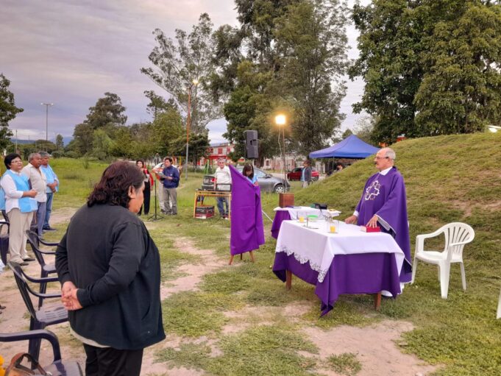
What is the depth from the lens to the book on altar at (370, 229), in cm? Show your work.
Edges: (360, 229), (380, 229)
Physical size across the line of sight: about 23.5 cm
Size in the image = 380 - 360 = 20 px
Focal length: about 380 px
Distance from the camera = focal length * physical size / size in the image = 380 * 23.5 / 20 = 446.5 cm
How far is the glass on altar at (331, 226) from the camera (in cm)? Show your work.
Edges: (331, 216), (331, 233)
Physical size across the line of sight: about 20.6 cm
Size in the image = 233 - 216 = 17 px
Distance from the camera = focal length * physical size / size in the image = 380 * 20.6 / 17 = 460.5 cm
